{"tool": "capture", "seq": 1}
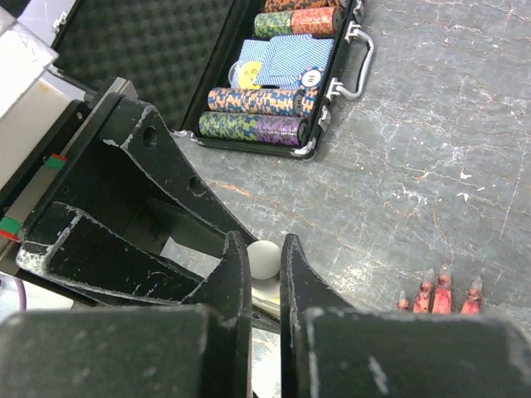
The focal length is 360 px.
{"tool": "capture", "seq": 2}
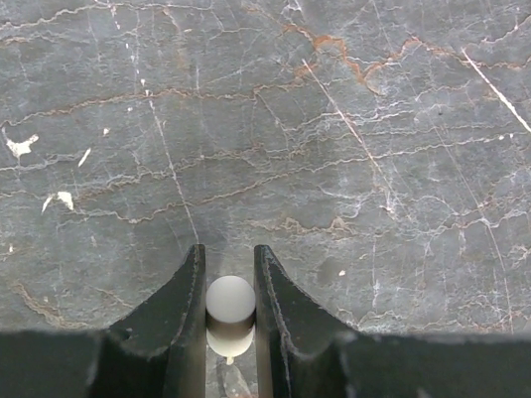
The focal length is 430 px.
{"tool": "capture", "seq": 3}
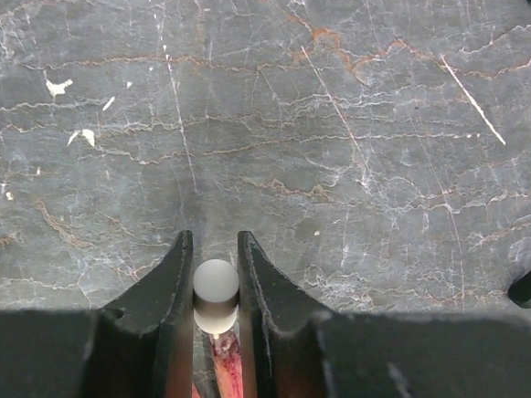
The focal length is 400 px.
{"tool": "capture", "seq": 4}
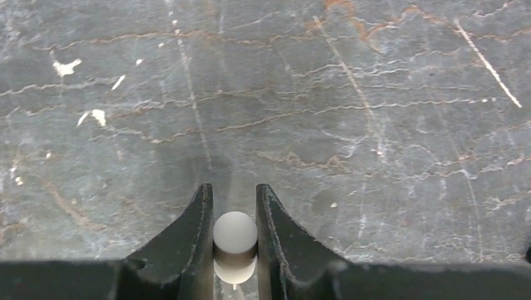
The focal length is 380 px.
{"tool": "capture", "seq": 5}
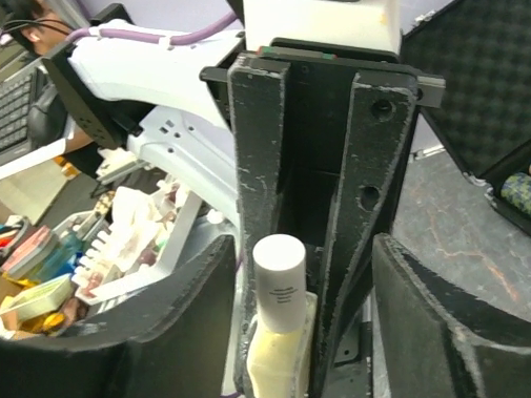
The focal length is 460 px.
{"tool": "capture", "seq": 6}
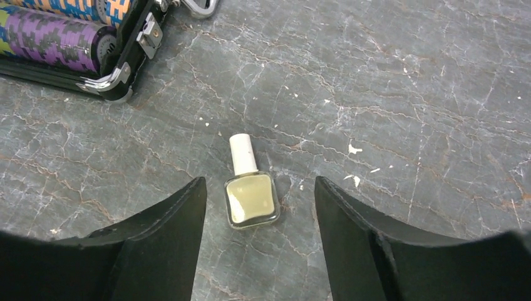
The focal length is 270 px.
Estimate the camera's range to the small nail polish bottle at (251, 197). 18.1 cm
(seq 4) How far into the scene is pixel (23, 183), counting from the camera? 15.4 cm
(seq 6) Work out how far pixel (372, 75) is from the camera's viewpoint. 23.5 cm
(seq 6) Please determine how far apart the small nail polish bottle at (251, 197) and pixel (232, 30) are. 15.9 cm
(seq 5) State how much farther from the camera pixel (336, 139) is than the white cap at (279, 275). 4.5 cm
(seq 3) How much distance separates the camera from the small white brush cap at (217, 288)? 11.8 cm
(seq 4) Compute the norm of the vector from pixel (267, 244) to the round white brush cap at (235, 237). 3.1 cm
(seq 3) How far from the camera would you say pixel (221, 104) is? 19.2 cm
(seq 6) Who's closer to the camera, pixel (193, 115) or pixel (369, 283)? pixel (369, 283)
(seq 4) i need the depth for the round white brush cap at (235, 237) 11.9 cm
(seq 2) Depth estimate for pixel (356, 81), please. 20.2 cm
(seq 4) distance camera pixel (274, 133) 19.0 cm
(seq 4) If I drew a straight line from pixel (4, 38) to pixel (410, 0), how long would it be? 20.2 cm
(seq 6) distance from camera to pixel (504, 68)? 23.9 cm
